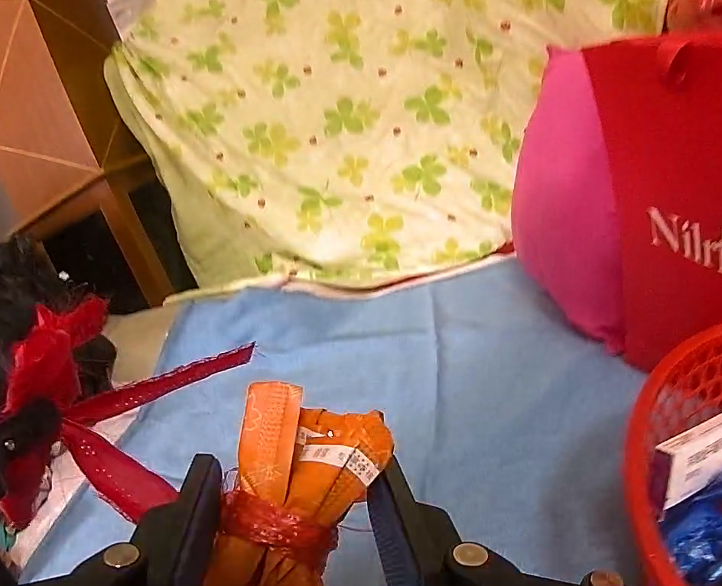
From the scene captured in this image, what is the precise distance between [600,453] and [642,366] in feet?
0.416

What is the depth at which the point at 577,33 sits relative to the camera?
60.9 cm

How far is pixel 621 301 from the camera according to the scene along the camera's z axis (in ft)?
1.514

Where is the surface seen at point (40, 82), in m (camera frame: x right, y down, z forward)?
(-0.781, -0.571, 0.908)

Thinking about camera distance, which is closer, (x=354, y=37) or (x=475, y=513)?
(x=475, y=513)

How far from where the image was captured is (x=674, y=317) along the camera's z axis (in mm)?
359

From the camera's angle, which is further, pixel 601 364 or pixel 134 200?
pixel 134 200

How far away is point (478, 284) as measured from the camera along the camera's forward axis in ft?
2.534

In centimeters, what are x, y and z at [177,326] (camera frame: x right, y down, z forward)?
(-35.6, 6.2, 86.4)

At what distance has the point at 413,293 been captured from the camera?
2.688 feet

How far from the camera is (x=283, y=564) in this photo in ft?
0.297

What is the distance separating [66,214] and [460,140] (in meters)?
0.994

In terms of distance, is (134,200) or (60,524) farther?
(134,200)

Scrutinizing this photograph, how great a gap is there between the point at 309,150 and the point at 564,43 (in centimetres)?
62.9

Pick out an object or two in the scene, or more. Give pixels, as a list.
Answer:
- red mesh basket [687, 384]

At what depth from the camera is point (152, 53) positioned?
105.6 cm

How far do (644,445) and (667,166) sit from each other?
0.708 feet

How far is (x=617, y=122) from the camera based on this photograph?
1.081ft
